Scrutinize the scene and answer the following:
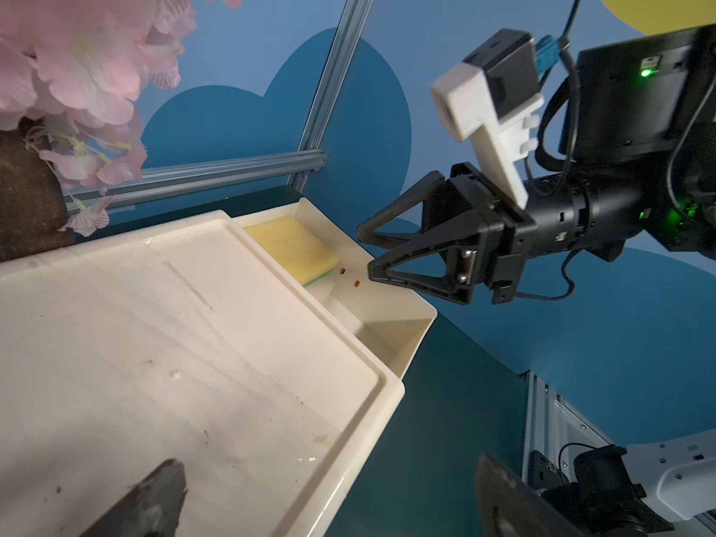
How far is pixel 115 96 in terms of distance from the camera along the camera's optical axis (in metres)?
0.127

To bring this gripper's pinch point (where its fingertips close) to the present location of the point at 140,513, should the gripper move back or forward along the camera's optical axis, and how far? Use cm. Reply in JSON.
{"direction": "back", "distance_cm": 2.8}

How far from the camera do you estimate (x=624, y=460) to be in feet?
1.301

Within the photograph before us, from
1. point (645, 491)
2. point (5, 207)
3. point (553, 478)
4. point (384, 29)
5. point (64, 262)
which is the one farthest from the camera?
point (384, 29)

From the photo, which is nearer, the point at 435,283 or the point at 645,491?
the point at 435,283

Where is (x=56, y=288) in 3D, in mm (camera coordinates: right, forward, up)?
(-141, 126, -8)

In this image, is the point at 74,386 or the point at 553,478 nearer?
the point at 74,386

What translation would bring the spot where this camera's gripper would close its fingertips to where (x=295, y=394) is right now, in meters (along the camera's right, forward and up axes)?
(-0.024, 0.061, -0.005)

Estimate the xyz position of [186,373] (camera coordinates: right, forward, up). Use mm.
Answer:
(-81, 131, -46)

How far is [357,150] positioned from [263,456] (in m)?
0.658

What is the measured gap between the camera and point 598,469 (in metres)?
0.409

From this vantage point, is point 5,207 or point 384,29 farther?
point 384,29

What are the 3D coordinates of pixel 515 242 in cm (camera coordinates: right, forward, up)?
(9.8, 20.3, 1.4)

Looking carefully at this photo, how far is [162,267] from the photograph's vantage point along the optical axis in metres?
0.162

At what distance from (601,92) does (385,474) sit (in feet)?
1.304

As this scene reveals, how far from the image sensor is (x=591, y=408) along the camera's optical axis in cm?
65.9

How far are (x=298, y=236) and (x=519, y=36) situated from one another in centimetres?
21.4

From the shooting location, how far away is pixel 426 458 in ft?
1.371

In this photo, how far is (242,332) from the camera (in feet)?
0.528

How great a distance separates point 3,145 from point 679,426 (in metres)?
0.969

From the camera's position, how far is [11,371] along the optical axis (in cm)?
9.9

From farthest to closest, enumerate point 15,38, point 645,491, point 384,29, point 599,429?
point 599,429 → point 384,29 → point 645,491 → point 15,38

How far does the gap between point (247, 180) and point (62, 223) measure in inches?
16.59

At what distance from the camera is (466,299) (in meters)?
0.234

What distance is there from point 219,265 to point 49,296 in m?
0.082

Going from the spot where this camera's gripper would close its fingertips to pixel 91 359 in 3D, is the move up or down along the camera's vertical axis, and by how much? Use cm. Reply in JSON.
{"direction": "up", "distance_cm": 2.1}

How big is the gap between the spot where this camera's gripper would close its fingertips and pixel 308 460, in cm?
5.1
